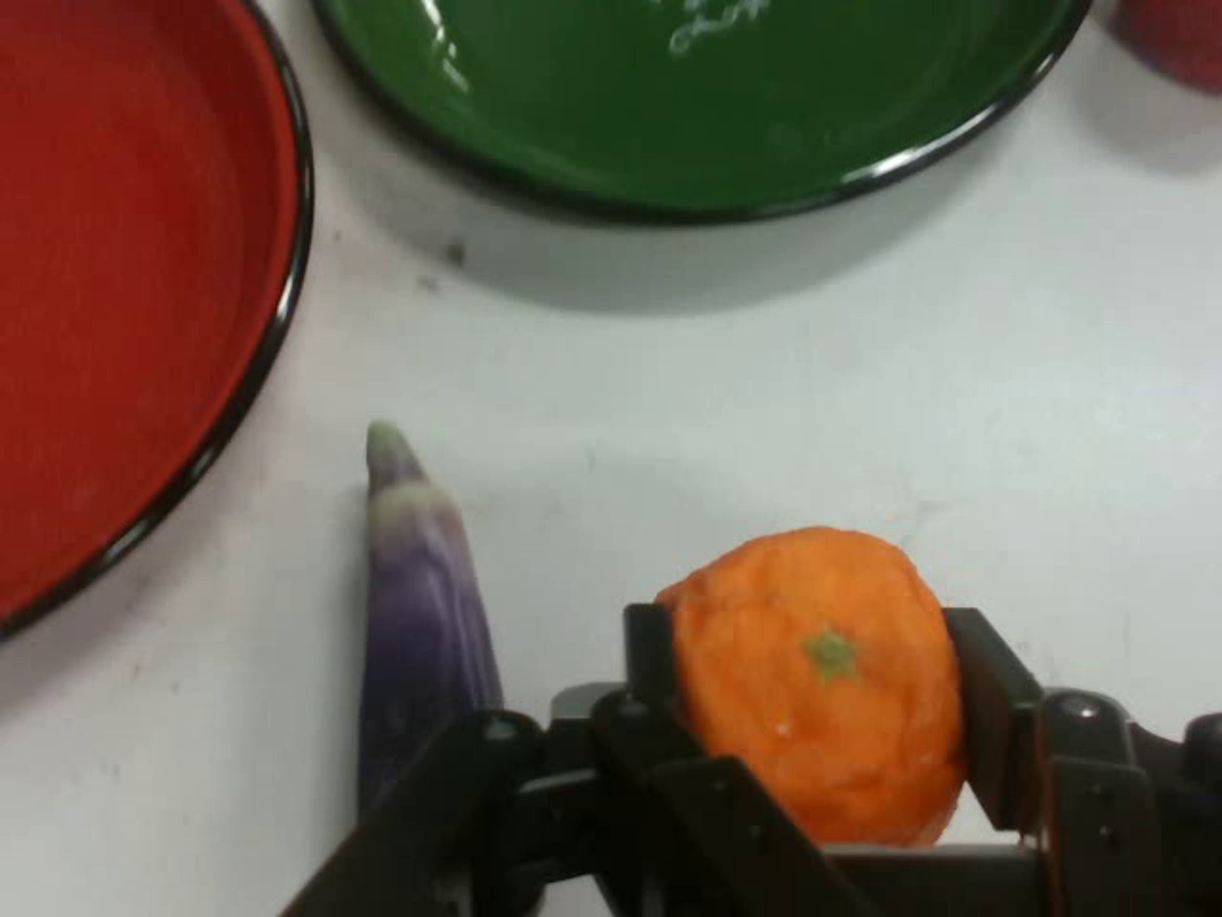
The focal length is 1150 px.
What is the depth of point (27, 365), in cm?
28.8
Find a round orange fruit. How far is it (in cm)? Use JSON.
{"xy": [820, 679], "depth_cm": 15.5}
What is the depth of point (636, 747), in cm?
12.6
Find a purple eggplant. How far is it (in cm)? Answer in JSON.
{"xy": [417, 612], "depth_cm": 23.1}
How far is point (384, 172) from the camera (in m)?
0.316
